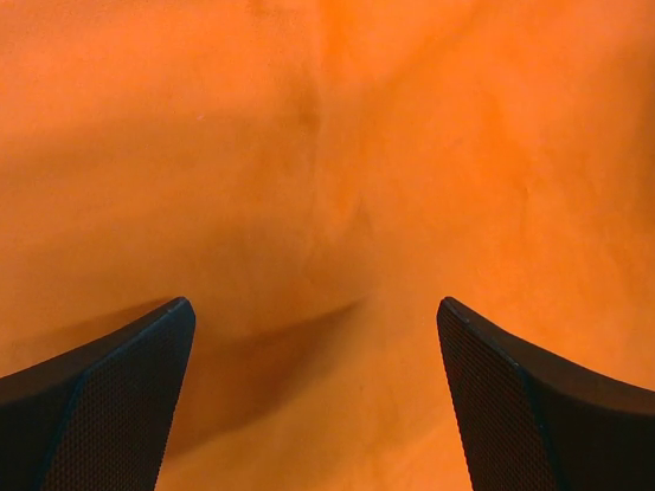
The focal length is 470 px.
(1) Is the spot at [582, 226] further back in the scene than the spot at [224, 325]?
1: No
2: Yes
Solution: 2
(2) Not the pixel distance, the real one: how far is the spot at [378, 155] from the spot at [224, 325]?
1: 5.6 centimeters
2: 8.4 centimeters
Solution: 2
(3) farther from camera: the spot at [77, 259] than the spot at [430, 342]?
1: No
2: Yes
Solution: 1
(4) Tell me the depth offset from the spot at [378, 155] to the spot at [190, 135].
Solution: -2.3 centimeters
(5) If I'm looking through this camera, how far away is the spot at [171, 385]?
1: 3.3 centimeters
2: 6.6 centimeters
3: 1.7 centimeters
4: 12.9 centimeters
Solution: 4
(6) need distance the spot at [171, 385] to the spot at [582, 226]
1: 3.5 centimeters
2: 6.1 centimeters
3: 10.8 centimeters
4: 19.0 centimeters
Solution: 4
